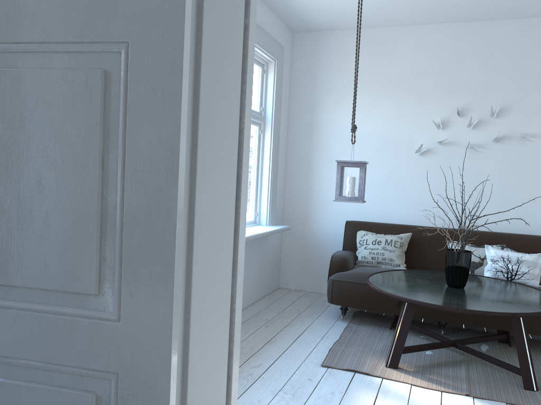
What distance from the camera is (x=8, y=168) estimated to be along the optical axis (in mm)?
1060

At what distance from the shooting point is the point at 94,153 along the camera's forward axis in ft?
3.33

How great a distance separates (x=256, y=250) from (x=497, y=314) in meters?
2.33

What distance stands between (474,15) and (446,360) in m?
3.09

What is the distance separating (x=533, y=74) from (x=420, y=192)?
1.46m

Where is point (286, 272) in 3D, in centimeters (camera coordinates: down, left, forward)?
(69, -18, 522)

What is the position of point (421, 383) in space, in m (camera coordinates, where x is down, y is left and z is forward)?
(1.07, -0.93, 2.90)

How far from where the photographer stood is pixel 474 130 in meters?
4.49

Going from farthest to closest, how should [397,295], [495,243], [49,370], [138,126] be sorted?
[495,243] → [397,295] → [49,370] → [138,126]

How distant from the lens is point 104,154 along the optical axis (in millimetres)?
1019

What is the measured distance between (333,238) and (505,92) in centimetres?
217

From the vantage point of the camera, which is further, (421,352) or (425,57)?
(425,57)

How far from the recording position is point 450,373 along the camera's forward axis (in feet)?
10.1

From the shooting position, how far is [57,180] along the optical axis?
104cm

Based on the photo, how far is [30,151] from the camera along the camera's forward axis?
1.05m

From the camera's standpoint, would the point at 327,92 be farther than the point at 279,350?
Yes

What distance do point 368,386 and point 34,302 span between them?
7.35 ft

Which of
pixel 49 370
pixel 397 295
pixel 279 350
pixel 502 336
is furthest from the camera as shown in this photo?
pixel 502 336

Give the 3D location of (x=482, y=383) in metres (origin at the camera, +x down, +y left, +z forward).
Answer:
(1.08, -1.33, 2.95)

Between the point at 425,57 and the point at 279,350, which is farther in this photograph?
the point at 425,57

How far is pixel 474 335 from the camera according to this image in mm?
3896

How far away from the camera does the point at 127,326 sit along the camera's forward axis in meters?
1.02

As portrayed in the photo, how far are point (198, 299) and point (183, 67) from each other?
526 millimetres
